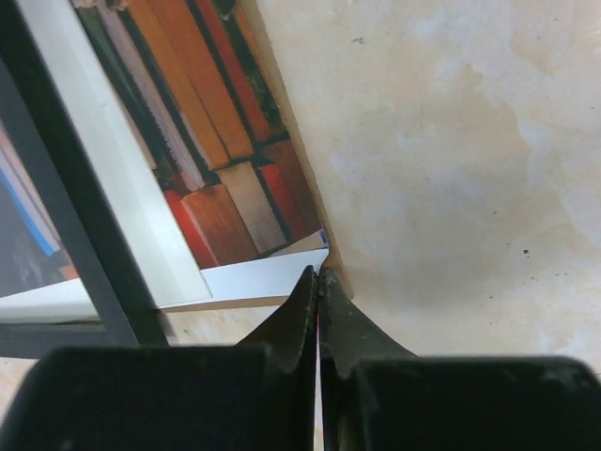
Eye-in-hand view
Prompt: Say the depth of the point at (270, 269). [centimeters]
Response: 17.1 cm from the camera.

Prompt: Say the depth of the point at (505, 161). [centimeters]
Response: 11.6 cm from the camera.

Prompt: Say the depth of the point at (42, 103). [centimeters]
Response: 17.9 cm from the camera.

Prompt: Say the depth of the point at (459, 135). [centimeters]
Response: 11.9 cm from the camera.

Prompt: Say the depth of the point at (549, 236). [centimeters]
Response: 11.8 cm from the camera.

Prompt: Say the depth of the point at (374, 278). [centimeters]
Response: 15.1 cm from the camera.

